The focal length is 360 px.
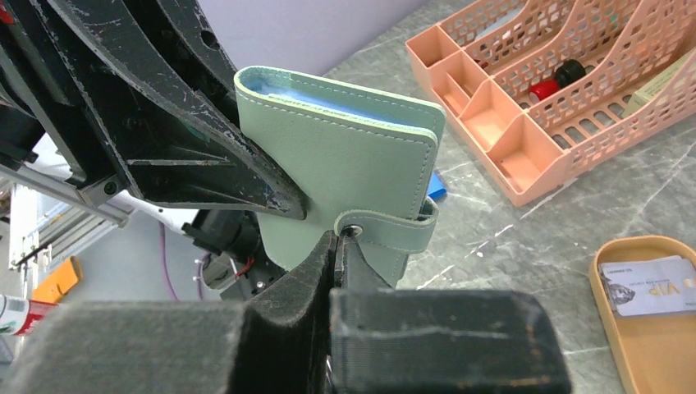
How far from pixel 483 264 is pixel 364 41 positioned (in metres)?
0.559

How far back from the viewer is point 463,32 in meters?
0.635

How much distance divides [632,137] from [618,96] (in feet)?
0.295

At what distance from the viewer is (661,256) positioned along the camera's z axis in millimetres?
409

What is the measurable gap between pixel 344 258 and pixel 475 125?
0.523 m

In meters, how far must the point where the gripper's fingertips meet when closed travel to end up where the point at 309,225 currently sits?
0.018

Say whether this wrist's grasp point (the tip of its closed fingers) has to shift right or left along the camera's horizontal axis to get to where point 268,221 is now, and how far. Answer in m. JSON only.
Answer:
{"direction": "left", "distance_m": 0.035}

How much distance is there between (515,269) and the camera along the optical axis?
478mm

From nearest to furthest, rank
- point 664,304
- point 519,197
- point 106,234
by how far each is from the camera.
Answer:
point 664,304 < point 519,197 < point 106,234

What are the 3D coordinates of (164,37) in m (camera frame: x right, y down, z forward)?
(-0.076, -0.063, 0.141)

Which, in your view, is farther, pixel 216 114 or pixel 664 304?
pixel 664 304

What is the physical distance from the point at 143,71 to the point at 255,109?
0.043m

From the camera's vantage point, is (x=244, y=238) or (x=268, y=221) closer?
(x=268, y=221)

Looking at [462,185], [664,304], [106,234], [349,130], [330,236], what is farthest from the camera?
[106,234]

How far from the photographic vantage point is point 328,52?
778mm

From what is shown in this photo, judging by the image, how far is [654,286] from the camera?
39.3 cm

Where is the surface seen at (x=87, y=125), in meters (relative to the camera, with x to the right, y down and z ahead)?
(-0.111, -0.029, 0.146)

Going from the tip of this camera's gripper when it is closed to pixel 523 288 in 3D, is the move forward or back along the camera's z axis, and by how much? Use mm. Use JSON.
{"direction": "forward", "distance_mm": 315}

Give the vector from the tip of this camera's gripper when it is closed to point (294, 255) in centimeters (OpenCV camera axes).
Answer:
(-2.5, 1.2, 3.1)

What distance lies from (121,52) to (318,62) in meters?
0.706

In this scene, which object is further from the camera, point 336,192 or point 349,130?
point 336,192

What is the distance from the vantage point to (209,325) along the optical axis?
3.2cm

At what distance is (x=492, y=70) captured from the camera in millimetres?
632

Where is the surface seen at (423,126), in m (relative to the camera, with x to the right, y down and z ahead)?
(0.023, -0.023, 0.118)

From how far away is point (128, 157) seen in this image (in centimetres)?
14.9

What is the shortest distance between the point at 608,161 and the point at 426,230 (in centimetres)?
49.7

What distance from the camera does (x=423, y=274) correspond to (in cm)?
51.6
